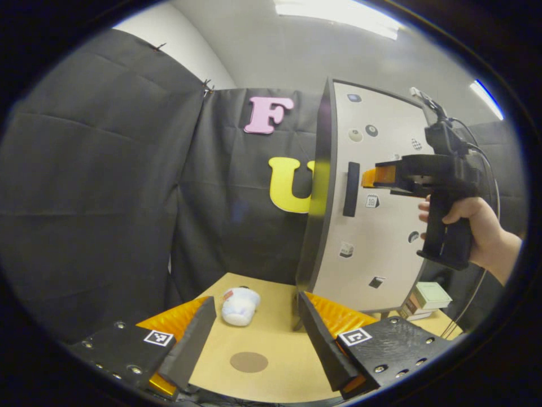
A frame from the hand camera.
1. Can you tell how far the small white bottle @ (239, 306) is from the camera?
Around 60.3 centimetres
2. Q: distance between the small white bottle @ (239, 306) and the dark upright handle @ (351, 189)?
Around 63.0 centimetres
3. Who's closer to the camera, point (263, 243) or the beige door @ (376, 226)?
The beige door @ (376, 226)
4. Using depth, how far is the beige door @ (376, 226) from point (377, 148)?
Around 28.0 centimetres
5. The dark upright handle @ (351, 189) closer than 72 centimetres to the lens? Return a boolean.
True
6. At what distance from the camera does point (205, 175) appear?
Around 114.1 centimetres
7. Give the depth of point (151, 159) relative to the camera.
Around 84.8 centimetres
